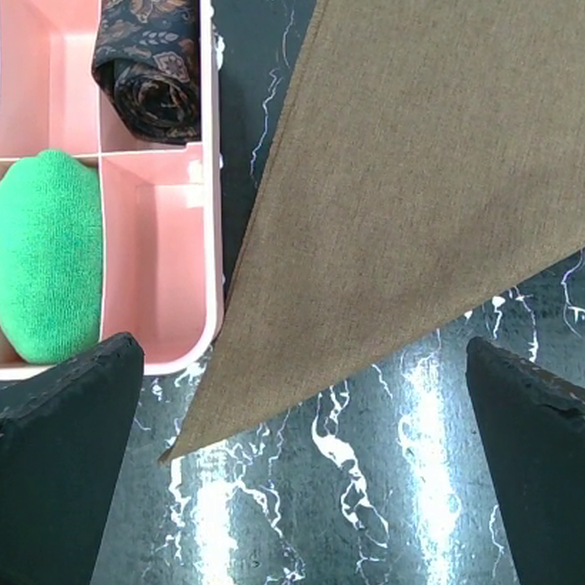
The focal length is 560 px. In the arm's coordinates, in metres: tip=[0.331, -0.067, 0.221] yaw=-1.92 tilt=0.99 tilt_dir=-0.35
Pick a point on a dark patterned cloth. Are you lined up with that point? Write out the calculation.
Dark patterned cloth: at (146, 56)
Where the gripper would land if lowered vertically: (307, 348)
Error right in the picture ≈ -0.084 m
Error up in the picture ≈ 0.147 m
Picture right, in the arm's axes = (cos(yaw), sin(yaw)) = (cos(-1.92), sin(-1.92)) = (-0.342, -0.940)
Picture up, in the arm's axes = (-sin(yaw), cos(yaw)) = (0.940, -0.342)
Move = error right * picture right + error up * picture up = -0.084 * (-0.342, -0.940) + 0.147 * (0.940, -0.342) = (0.167, 0.029) m
Goal = tip + move = (0.331, -0.067) + (0.167, 0.029) = (0.498, -0.038) m
Length of the move = sqrt(0.167^2 + 0.029^2) = 0.169 m
Lined up (within 0.02 m)? 0.169 >= 0.02, so no
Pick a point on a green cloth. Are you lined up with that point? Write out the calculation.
Green cloth: at (44, 221)
Where the gripper would land if lowered vertically: (307, 348)
Error right in the picture ≈ -0.133 m
Error up in the picture ≈ 0.062 m
Picture right, in the arm's axes = (cos(yaw), sin(yaw)) = (cos(-1.92), sin(-1.92)) = (-0.342, -0.940)
Picture up, in the arm's axes = (-sin(yaw), cos(yaw)) = (0.940, -0.342)
Move = error right * picture right + error up * picture up = -0.133 * (-0.342, -0.940) + 0.062 * (0.940, -0.342) = (0.104, 0.104) m
Goal = tip + move = (0.331, -0.067) + (0.104, 0.104) = (0.435, 0.037) m
Length of the move = sqrt(0.104^2 + 0.104^2) = 0.147 m
Lined up (within 0.02 m)? 0.147 >= 0.02, so no
